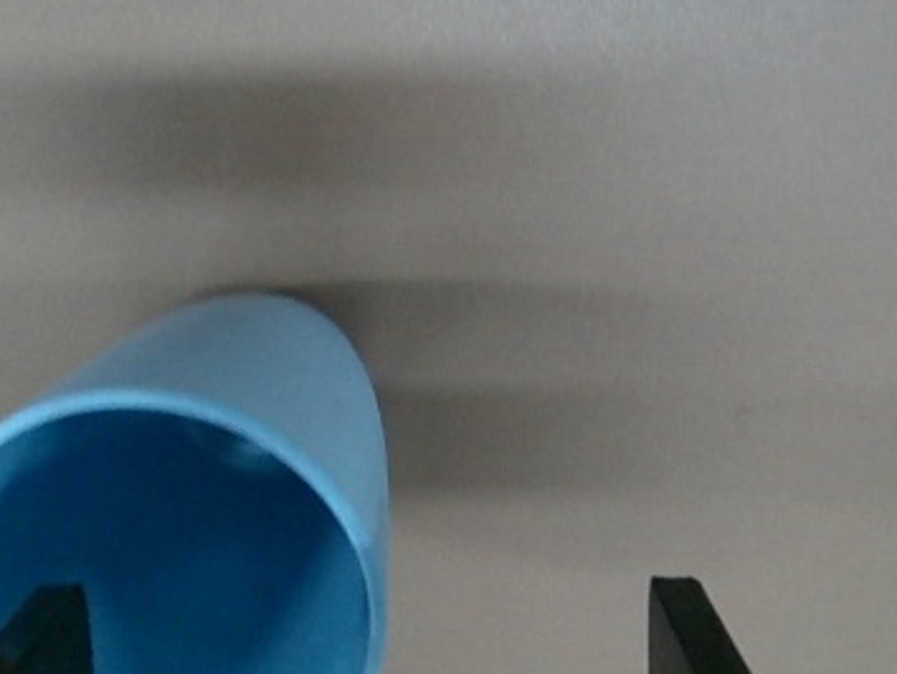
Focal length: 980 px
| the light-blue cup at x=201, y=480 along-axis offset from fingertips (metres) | 0.10 |
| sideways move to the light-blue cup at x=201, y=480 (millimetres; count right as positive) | -51 |
